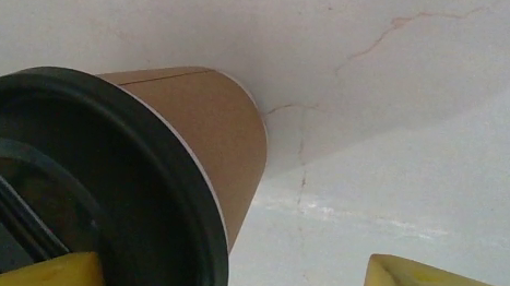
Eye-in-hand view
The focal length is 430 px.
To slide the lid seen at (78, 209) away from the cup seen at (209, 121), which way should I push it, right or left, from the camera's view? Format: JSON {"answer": "left"}
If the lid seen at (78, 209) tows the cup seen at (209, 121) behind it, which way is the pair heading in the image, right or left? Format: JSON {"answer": "left"}
